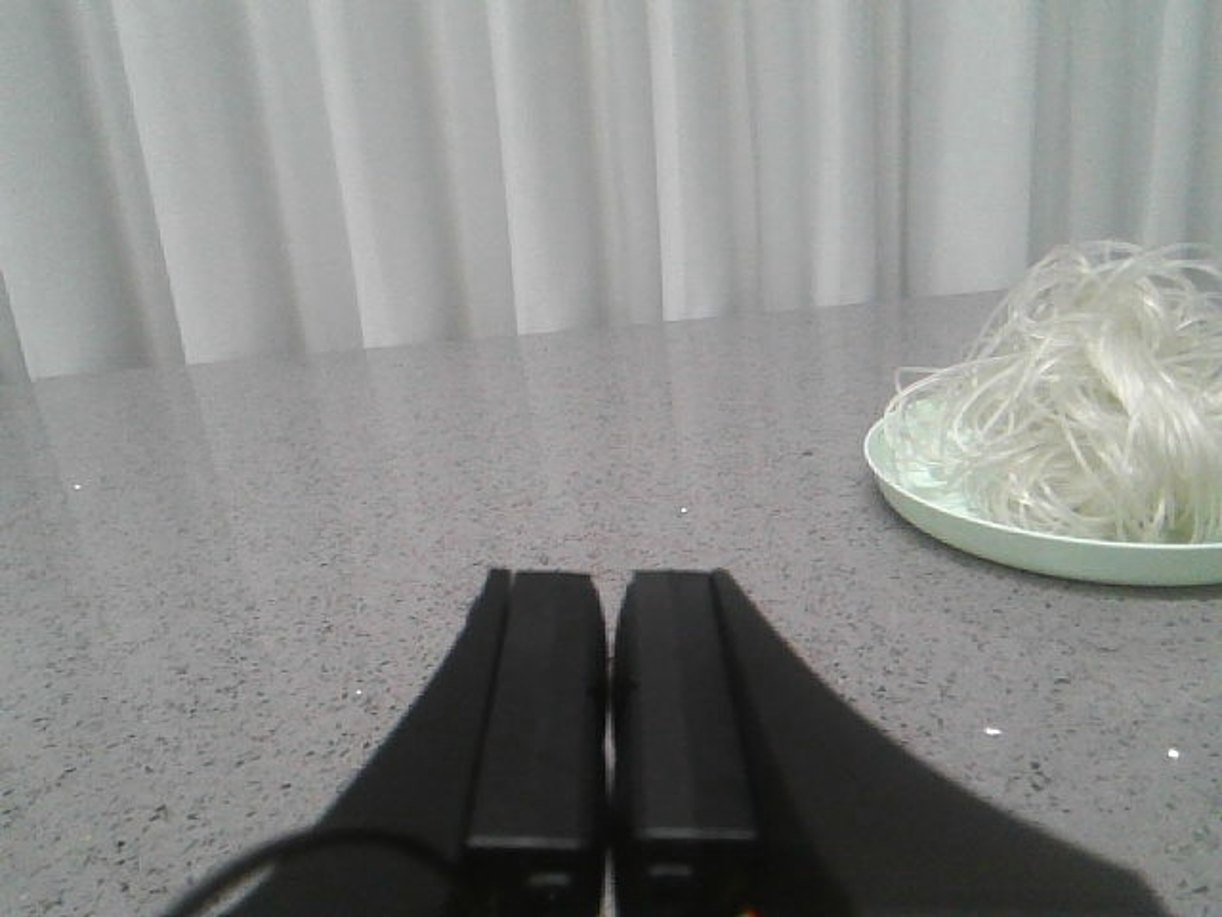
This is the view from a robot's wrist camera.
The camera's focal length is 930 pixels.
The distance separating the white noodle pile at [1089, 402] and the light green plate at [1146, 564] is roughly two inches.
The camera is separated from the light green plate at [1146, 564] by twelve inches.
